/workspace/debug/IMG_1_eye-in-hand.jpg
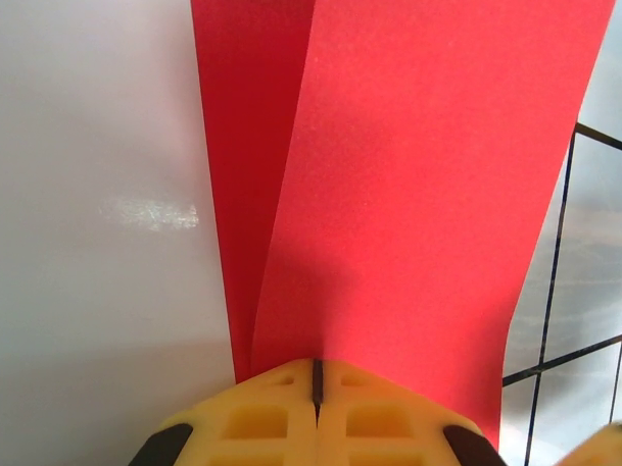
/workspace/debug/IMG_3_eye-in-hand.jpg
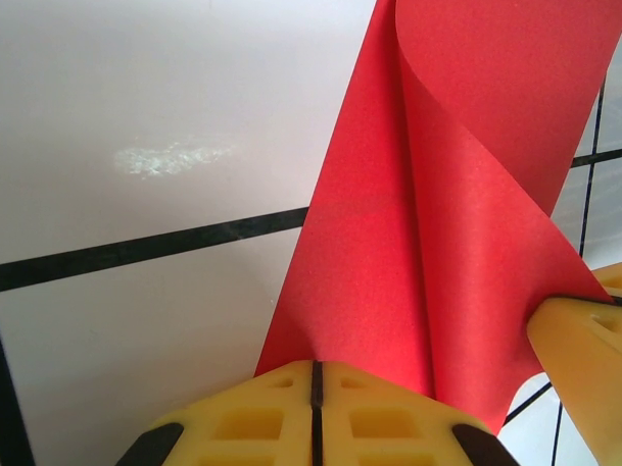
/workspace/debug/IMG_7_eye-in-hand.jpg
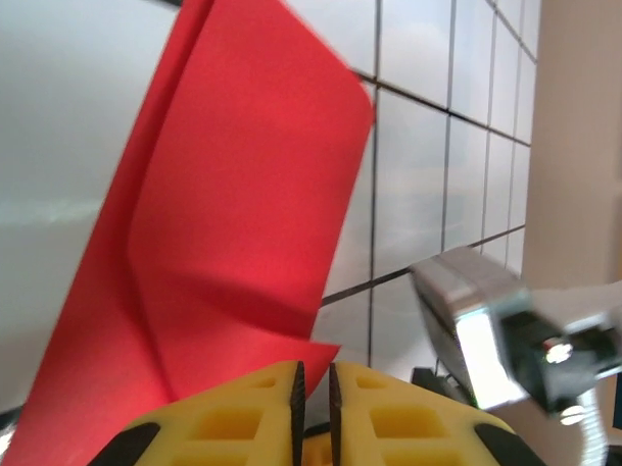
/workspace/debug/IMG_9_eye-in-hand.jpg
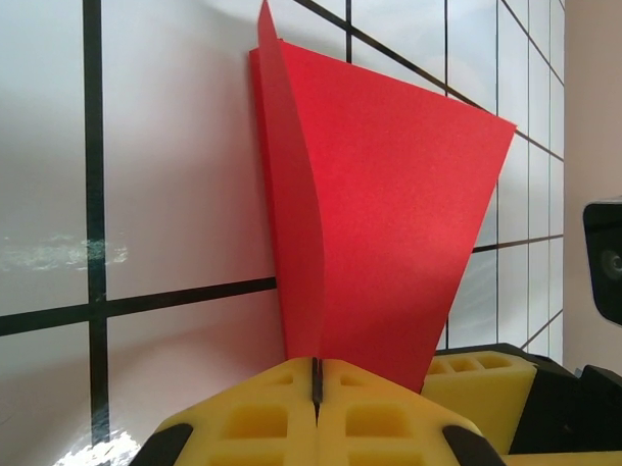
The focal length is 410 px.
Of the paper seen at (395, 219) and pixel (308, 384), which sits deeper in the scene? paper seen at (395, 219)
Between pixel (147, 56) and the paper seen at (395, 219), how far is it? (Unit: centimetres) 8.0
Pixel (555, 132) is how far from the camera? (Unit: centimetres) 49.3
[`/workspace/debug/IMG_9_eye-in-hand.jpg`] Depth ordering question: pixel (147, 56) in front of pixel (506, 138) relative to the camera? yes
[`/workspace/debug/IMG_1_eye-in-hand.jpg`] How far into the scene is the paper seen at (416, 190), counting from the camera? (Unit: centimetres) 10.0
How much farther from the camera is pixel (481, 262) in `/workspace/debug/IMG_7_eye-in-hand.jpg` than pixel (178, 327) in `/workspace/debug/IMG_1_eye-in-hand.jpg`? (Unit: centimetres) 5.5
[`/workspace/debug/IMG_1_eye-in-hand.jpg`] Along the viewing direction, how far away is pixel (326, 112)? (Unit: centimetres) 8.3
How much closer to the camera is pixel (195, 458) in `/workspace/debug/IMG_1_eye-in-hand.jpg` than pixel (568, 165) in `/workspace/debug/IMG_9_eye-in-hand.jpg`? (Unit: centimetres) 53.3
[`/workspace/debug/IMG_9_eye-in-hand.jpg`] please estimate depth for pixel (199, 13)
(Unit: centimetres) 11.2
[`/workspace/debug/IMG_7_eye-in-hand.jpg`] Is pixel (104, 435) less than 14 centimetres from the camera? yes
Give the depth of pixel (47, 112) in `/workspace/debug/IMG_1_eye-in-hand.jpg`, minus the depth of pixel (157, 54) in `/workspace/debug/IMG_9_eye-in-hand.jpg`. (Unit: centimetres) -4.3
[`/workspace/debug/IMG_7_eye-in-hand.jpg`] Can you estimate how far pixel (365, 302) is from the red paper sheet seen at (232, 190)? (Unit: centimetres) 10.4
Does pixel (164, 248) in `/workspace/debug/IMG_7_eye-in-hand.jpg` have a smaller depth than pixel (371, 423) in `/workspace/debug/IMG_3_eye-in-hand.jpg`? no
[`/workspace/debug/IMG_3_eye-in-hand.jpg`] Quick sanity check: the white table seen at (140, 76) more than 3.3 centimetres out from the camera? yes
